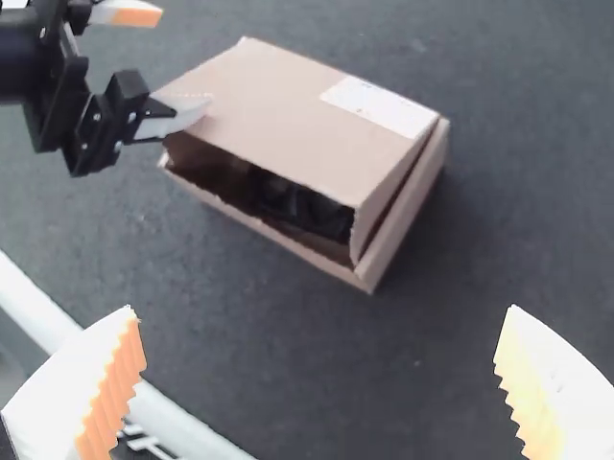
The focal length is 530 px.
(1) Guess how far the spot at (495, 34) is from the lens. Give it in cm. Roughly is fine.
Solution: 45 centimeters.
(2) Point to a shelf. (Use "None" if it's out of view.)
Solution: None
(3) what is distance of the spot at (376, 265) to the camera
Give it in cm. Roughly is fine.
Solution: 38 centimeters.
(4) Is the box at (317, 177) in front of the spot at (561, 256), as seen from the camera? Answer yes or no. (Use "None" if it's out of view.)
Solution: Yes.
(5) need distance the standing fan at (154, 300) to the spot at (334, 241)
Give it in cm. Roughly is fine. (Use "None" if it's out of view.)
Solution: None
